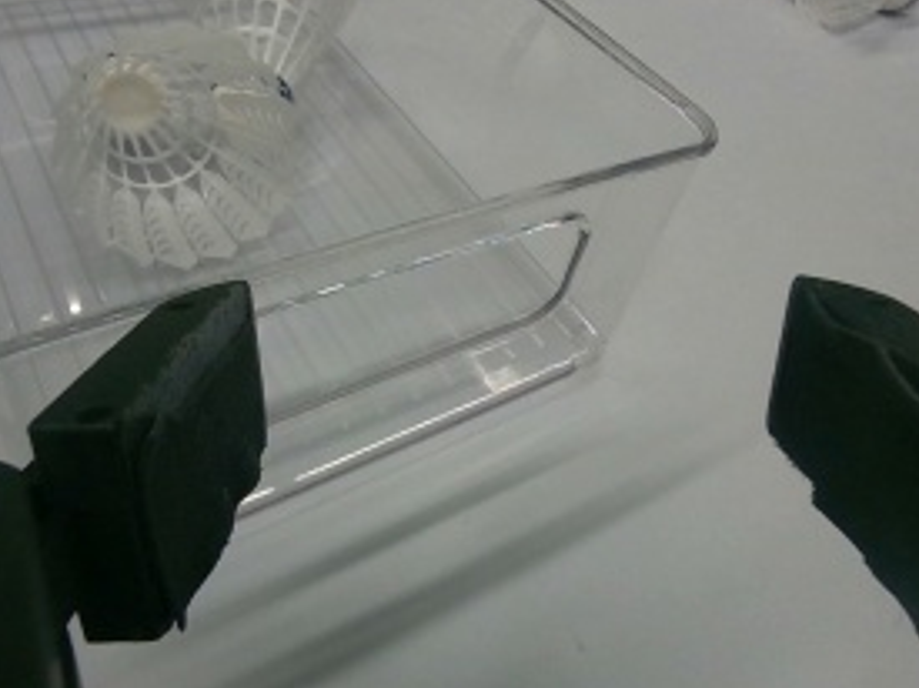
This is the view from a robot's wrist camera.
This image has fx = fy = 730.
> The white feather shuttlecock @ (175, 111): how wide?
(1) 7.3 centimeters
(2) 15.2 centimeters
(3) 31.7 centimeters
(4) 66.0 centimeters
1
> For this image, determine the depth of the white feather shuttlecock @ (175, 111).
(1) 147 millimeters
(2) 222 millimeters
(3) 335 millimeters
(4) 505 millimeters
2
